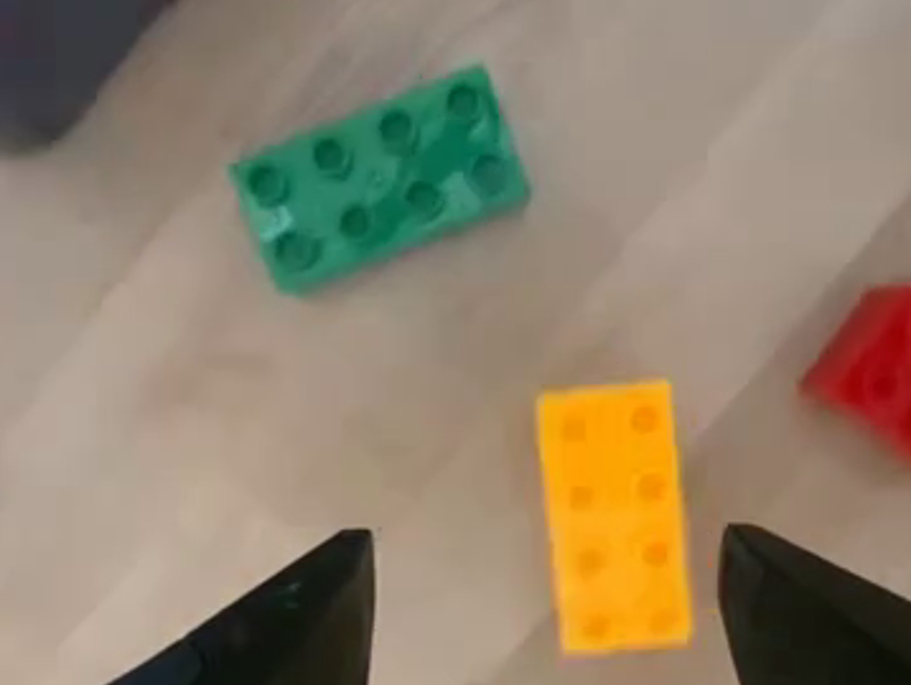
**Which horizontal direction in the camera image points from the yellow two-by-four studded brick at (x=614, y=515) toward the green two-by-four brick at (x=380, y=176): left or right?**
left

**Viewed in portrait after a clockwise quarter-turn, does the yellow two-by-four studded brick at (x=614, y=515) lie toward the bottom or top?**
bottom

